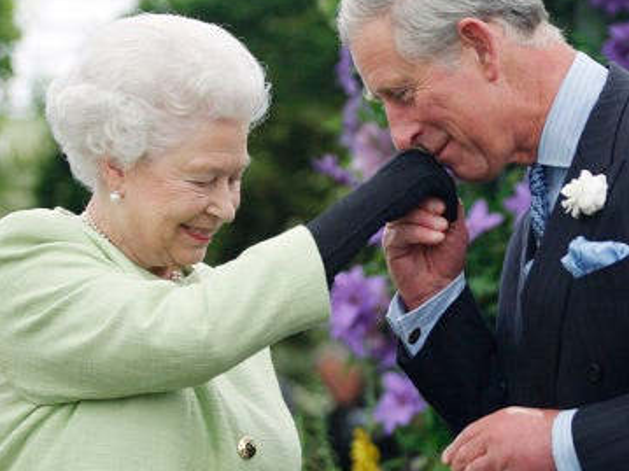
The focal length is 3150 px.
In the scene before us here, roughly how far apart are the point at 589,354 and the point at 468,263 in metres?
3.50

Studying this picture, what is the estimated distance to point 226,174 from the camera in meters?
4.82

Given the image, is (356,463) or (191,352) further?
(356,463)

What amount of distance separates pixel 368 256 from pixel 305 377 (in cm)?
1787

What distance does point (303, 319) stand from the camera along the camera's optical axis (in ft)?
14.8

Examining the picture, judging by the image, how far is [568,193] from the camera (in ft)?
15.5

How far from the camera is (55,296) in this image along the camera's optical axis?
4.52 metres

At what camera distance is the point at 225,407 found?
4.96 metres

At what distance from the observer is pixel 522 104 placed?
5.01 metres

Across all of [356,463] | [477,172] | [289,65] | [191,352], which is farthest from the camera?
[289,65]

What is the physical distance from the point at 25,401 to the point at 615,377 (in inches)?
34.3

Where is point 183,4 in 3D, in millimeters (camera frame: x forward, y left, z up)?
(26322, 1098, 1933)

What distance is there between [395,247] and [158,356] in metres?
1.01

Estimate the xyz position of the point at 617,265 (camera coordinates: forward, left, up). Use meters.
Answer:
(4.54, -0.44, -0.04)

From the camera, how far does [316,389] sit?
29.8 feet

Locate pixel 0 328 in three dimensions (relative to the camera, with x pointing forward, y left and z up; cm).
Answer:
(461, 46, -14)

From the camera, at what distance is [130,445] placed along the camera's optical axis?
457 centimetres

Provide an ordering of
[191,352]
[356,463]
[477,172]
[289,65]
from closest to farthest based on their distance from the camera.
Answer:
[191,352] → [477,172] → [356,463] → [289,65]

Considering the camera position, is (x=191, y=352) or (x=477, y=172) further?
(x=477, y=172)

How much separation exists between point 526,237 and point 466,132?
328mm

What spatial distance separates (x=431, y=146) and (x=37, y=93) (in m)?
42.4

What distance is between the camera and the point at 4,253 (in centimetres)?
463
